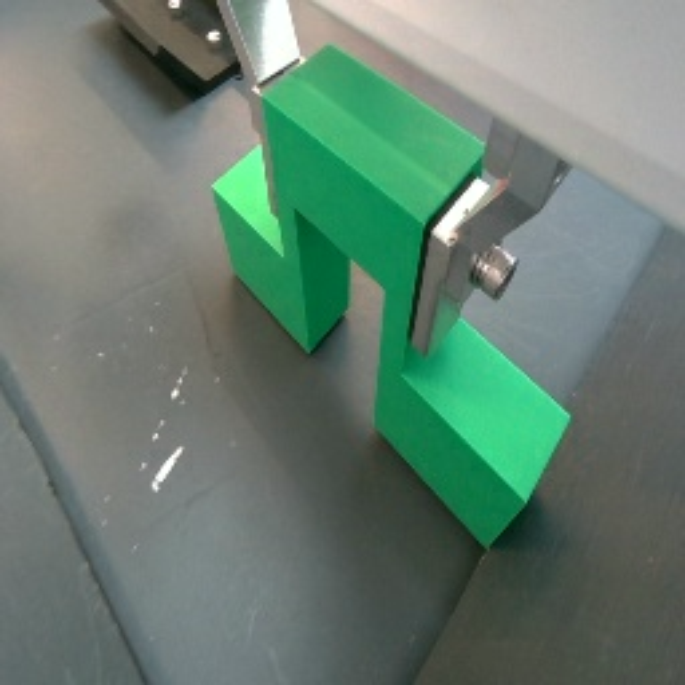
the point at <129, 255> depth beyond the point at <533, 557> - 8.5 centimeters.
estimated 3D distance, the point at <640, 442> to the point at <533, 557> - 5.2 centimeters.
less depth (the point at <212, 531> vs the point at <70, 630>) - The point at <70, 630>.
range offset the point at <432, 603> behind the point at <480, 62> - 9.2 centimeters.
